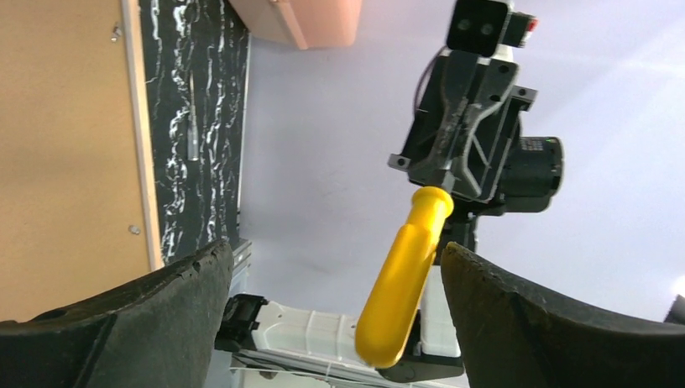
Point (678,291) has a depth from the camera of 0.765 m.
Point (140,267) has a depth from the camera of 0.477 m.
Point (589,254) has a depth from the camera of 0.774 m.
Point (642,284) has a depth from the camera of 0.773 m.
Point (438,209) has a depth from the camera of 0.155 m.
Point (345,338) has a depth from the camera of 0.547 m.
